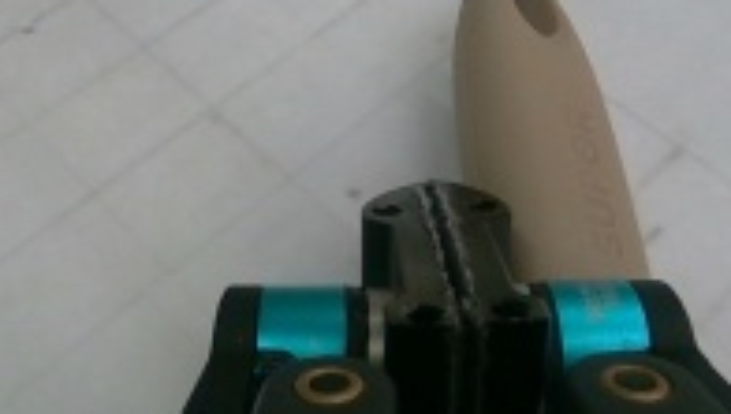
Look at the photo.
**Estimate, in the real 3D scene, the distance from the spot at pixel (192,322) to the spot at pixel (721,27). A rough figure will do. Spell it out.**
one hundred three millimetres

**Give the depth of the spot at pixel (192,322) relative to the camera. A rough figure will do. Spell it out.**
one hundred twelve millimetres

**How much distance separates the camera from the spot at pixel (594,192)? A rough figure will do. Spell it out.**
ninety-three millimetres

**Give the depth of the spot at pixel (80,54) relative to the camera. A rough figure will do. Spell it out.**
one hundred forty-one millimetres

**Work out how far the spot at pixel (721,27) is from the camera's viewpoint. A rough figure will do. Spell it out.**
one hundred forty-three millimetres

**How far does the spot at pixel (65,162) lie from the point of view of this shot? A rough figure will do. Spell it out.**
one hundred twenty-eight millimetres

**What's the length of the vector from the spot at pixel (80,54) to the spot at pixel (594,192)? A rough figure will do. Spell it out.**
ninety-three millimetres

